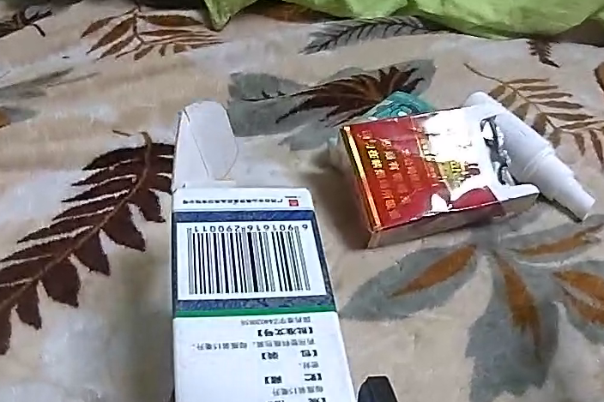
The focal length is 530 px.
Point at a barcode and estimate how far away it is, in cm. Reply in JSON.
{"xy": [250, 262], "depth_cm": 11.5}
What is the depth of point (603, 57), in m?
0.495
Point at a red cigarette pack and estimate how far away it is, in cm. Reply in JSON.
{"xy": [423, 182], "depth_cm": 23.5}
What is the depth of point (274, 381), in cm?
9.8
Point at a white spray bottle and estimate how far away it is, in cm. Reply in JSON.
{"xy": [530, 156], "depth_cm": 26.9}
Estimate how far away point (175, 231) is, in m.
0.118
